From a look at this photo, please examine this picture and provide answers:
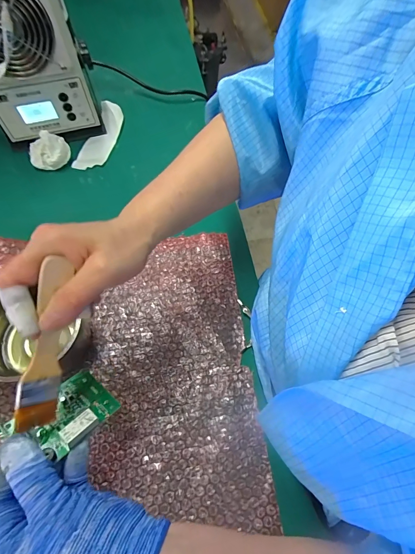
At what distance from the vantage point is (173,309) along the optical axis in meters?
0.424

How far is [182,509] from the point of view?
31.2 cm

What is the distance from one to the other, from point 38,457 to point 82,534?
0.058 metres

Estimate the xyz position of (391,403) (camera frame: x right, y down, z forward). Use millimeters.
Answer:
(81, 56, 126)

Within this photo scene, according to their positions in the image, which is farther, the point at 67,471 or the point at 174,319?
the point at 174,319

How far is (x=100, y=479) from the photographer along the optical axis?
1.070 ft

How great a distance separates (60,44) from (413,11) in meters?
0.470

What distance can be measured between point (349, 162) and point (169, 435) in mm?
332

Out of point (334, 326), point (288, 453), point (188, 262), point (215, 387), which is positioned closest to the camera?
point (334, 326)

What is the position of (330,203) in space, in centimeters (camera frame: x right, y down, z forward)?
(7.4, -4.4, 18.2)

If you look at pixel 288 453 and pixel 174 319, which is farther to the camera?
pixel 174 319

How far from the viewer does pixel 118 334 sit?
40.6 centimetres

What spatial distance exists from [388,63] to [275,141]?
0.364 feet

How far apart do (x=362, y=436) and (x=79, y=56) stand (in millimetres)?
620

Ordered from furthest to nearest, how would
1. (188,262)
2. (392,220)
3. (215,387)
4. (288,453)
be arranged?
(188,262)
(215,387)
(288,453)
(392,220)

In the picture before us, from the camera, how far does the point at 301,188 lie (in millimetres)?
238

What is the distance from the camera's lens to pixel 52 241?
0.680ft

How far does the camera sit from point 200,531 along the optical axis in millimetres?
214

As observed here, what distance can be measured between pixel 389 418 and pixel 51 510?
20.9 centimetres

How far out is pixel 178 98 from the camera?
628mm

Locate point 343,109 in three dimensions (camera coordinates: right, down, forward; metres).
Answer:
(0.091, -0.110, 0.204)

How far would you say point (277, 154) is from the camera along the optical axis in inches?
11.59

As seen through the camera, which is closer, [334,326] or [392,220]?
[392,220]
